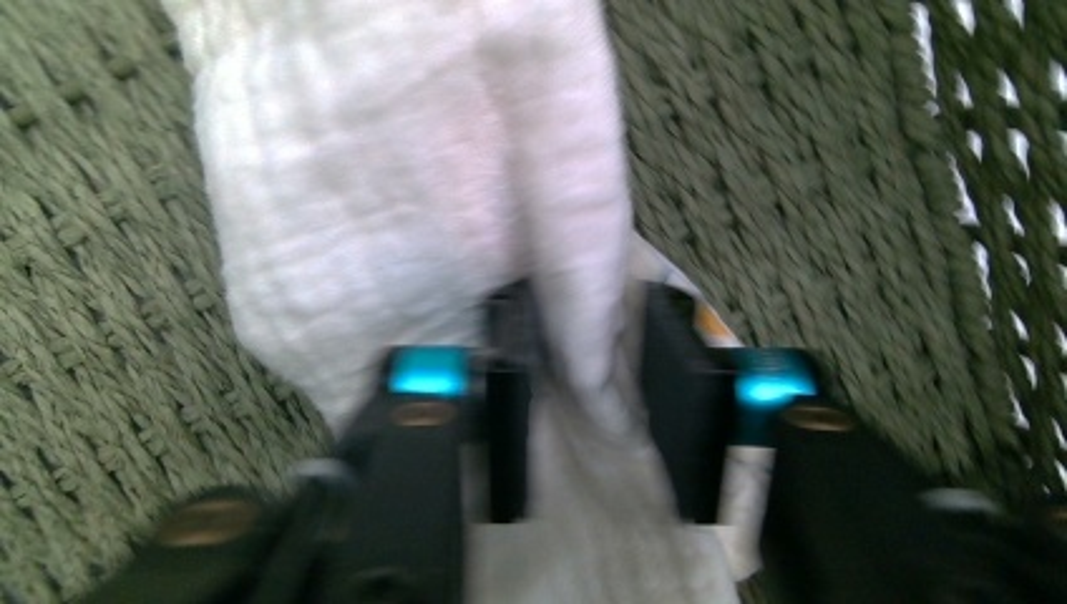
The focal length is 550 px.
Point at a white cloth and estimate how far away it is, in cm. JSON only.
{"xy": [351, 172], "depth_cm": 8.9}
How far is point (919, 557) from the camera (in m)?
0.05
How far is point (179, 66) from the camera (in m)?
0.10
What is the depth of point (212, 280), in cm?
10.9
